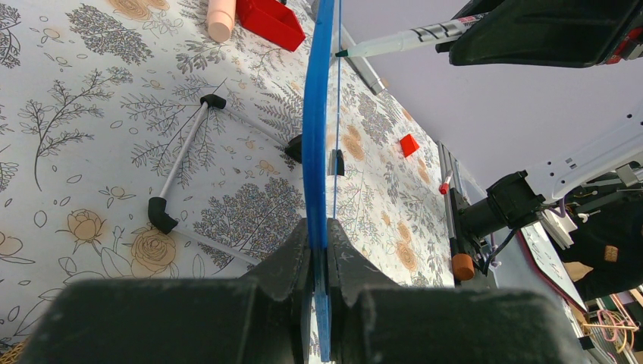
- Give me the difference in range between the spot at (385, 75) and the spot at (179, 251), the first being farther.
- 23.4 inches
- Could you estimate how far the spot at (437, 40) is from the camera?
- 6.8 inches
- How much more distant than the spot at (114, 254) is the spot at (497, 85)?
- 23.1 inches
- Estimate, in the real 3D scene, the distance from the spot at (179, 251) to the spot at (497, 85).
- 31.8 inches
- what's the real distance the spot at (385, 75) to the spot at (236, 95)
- 21.6 inches
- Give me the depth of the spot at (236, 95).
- 13.8 inches
